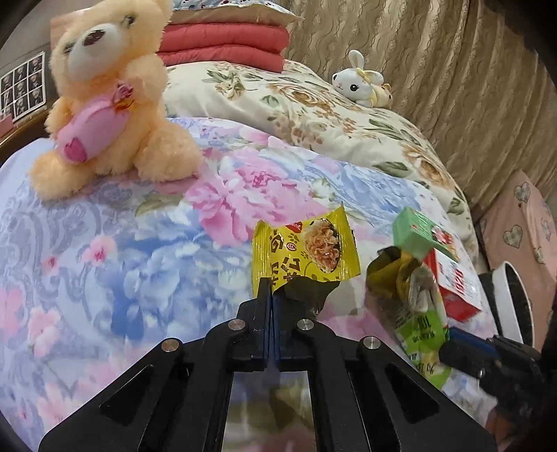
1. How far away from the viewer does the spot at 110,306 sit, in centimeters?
10.5 centimeters
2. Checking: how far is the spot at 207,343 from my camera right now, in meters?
0.066 meters
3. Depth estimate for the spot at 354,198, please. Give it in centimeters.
23.9 centimeters
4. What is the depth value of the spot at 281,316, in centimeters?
8.3 centimeters
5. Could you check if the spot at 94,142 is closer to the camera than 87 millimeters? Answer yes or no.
no
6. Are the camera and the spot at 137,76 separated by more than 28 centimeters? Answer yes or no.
no
